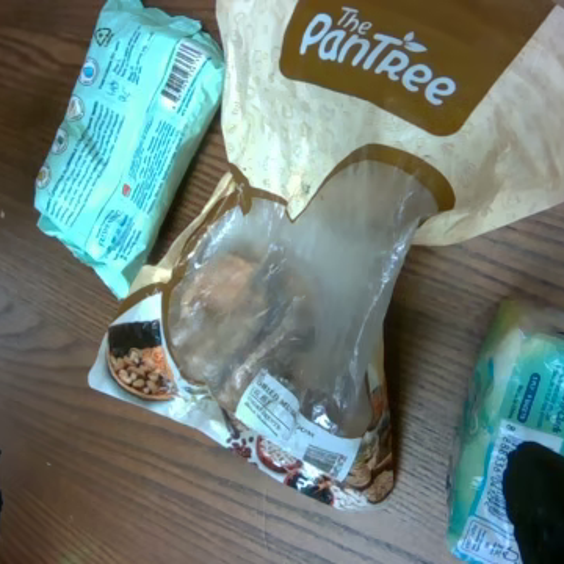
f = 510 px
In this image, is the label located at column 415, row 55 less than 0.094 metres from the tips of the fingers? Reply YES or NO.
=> NO.
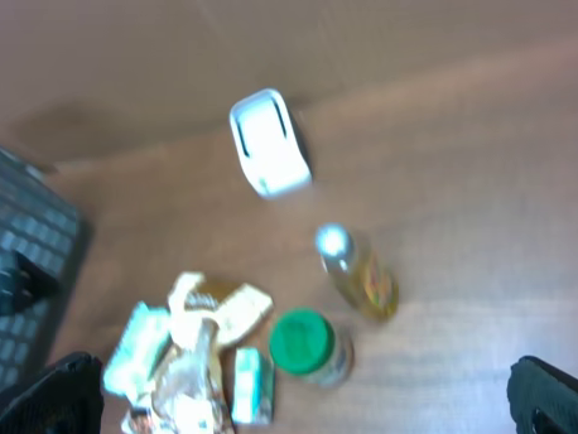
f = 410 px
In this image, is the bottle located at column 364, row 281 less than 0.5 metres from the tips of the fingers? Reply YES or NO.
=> YES.
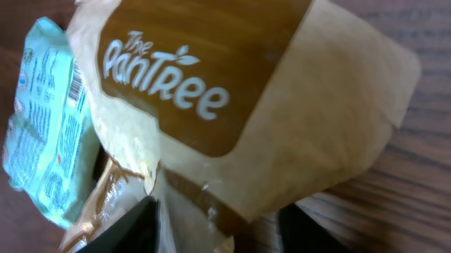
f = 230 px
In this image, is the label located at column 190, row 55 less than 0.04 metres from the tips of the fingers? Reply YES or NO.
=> NO.
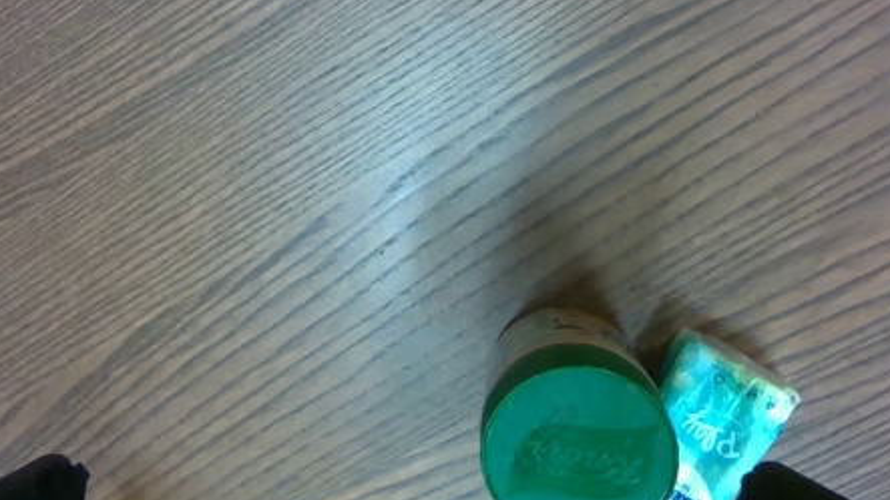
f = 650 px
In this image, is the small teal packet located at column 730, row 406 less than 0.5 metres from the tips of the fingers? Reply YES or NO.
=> YES.
